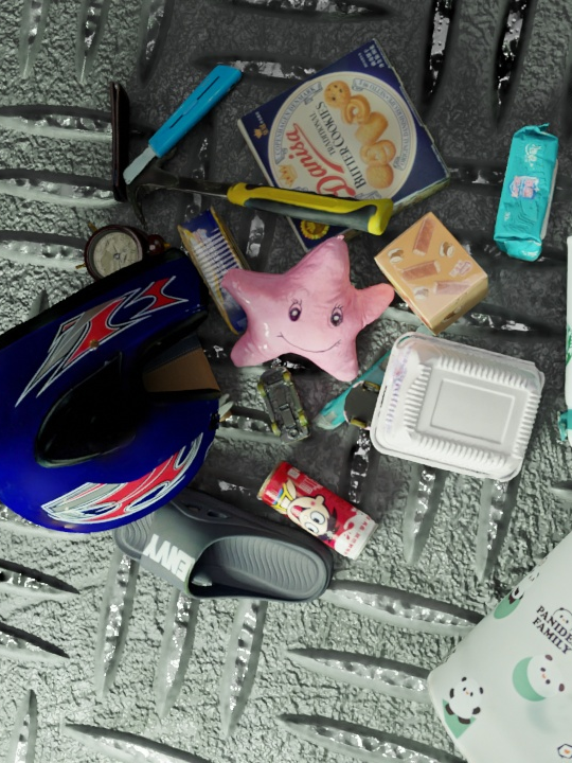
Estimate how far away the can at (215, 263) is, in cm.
113.5
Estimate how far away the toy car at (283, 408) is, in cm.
113.5
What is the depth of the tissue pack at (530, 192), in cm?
103.2
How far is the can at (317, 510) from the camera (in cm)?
111.5
